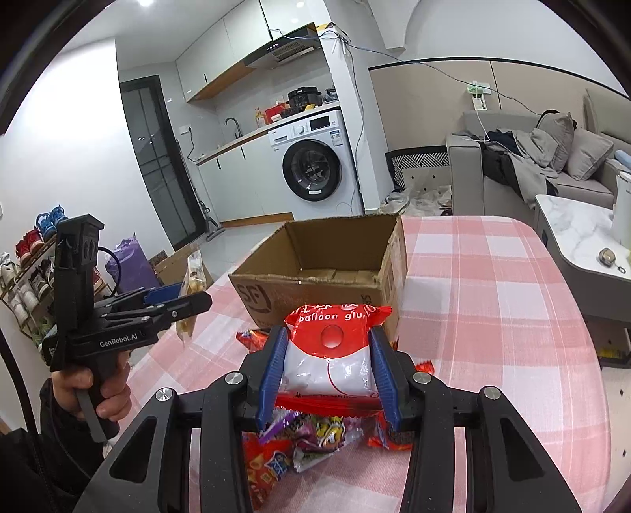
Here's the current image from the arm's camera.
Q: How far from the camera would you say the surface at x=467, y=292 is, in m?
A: In this image, the depth of the surface at x=467, y=292 is roughly 0.302 metres.
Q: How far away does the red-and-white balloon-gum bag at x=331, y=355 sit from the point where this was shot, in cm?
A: The camera is separated from the red-and-white balloon-gum bag at x=331, y=355 by 10.2 centimetres.
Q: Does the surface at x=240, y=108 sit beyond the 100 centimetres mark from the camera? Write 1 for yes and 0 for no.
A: 1
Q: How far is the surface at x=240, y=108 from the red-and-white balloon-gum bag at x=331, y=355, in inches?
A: A string stretched from the surface at x=240, y=108 to the red-and-white balloon-gum bag at x=331, y=355 would measure 121.2 inches.
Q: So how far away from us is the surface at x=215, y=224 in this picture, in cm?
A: Along the camera's viewing axis, the surface at x=215, y=224 is 273.2 centimetres out.
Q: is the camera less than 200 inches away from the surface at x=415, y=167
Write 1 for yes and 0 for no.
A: 1
